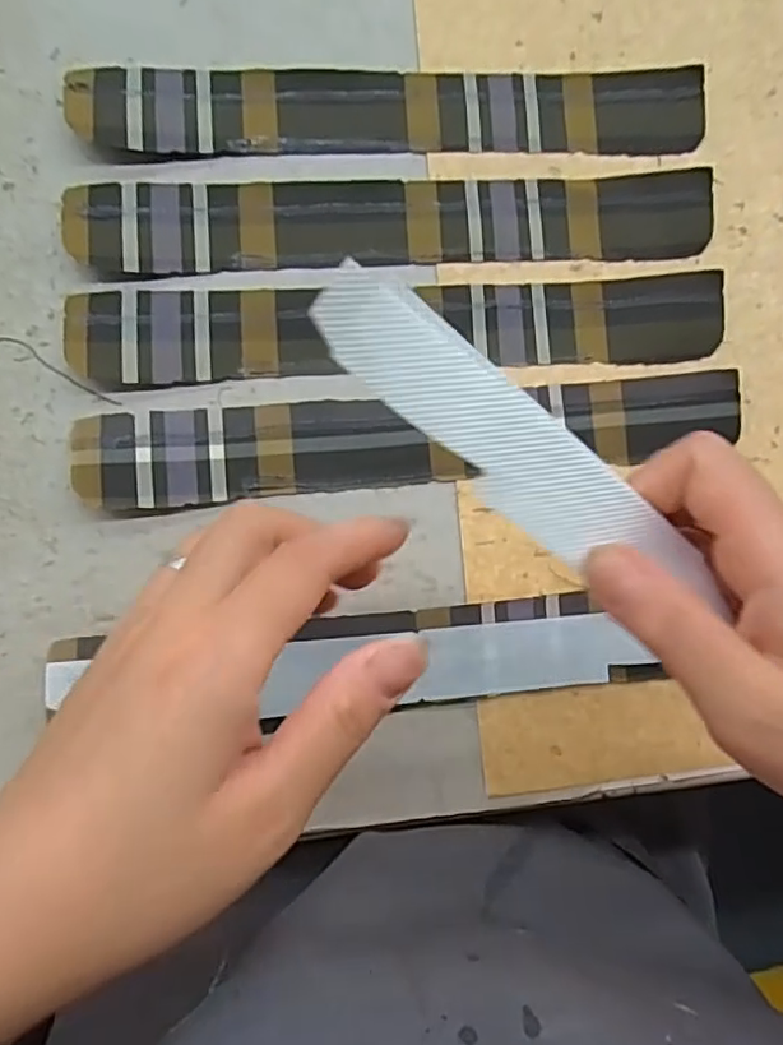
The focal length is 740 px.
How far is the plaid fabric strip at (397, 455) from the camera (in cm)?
29.0
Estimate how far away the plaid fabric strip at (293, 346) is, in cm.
29.4
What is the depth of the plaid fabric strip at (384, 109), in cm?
30.3
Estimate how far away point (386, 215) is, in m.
0.29
